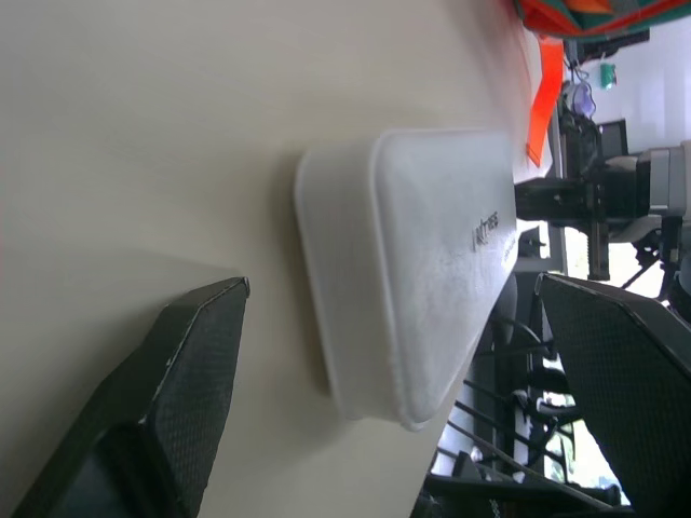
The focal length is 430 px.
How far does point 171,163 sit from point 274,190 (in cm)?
3.0

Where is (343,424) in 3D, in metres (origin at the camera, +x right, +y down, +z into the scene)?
(-0.001, 0.053, 0.138)

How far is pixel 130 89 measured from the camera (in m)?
0.079

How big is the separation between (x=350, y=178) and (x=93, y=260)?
57mm

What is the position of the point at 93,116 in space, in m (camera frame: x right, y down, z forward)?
(-0.045, -0.026, 0.075)

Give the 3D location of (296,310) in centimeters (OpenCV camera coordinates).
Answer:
(-1.4, 1.4, 11.7)

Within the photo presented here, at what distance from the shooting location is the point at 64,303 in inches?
2.82

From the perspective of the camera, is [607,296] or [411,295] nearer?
[607,296]

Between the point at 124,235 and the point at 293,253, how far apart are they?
46mm

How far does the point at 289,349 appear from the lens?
115 mm

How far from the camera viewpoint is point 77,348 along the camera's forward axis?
0.073m

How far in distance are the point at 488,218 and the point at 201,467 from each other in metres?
0.153

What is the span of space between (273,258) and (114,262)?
40 millimetres

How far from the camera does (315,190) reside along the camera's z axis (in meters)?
0.108

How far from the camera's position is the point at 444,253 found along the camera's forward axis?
130 mm

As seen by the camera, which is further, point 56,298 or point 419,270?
point 419,270

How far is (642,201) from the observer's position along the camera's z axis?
337 mm

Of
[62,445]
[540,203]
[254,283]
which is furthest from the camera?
[540,203]

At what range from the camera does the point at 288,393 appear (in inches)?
4.50

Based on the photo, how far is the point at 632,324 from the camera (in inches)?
2.72

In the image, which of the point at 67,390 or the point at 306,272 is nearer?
the point at 67,390

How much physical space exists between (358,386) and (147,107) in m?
0.085

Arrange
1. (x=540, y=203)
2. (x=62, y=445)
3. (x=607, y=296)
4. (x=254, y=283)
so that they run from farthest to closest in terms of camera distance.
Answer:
(x=540, y=203) > (x=254, y=283) > (x=607, y=296) > (x=62, y=445)
